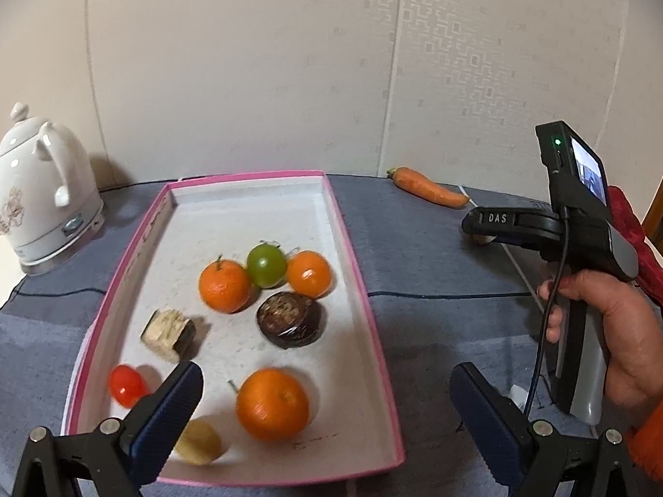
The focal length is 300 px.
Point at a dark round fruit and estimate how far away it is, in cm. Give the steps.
Location: (289, 319)
Edges: (256, 320), (322, 320)
Apparent span = 322 - 256 = 66 px
True span ≈ 4.3 cm
Depth = focal length · true span / apparent span = 300 · 4.3 / 66 = 19.5 cm
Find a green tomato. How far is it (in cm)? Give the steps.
Location: (265, 265)
Edges: (263, 289), (269, 242)
Apparent span = √((269 - 263)² + (289 - 242)²) = 47 px
True span ≈ 3.6 cm
Depth = focal length · true span / apparent span = 300 · 3.6 / 47 = 23.0 cm
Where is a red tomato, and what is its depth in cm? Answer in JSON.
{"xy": [126, 386], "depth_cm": 14.0}
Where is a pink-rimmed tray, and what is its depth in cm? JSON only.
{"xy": [361, 297], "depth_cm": 19.7}
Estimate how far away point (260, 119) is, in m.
0.322
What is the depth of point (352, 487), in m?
0.131
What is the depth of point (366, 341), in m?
0.182
